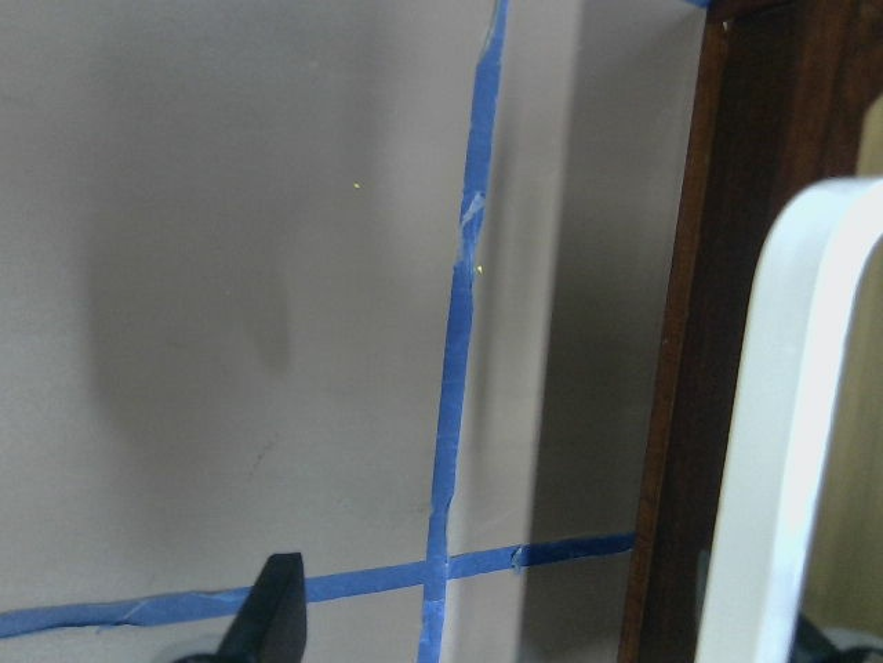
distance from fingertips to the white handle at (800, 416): 8 centimeters
